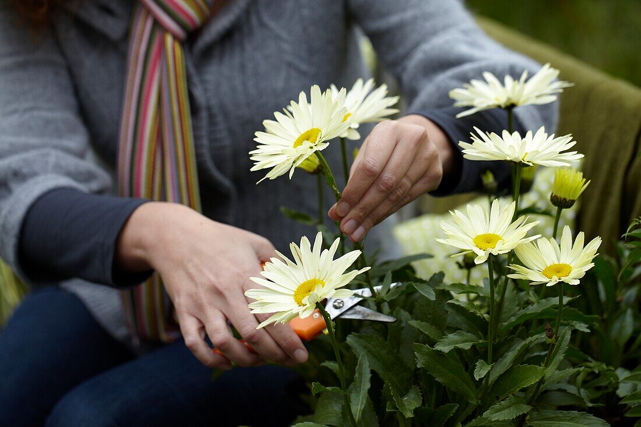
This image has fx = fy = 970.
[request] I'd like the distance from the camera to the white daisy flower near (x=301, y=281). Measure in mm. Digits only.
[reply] 719
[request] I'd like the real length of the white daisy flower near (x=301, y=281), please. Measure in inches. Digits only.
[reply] 4
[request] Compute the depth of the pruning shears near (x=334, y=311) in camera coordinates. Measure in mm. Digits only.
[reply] 828
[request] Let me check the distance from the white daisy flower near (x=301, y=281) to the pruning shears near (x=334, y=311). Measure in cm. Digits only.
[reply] 12
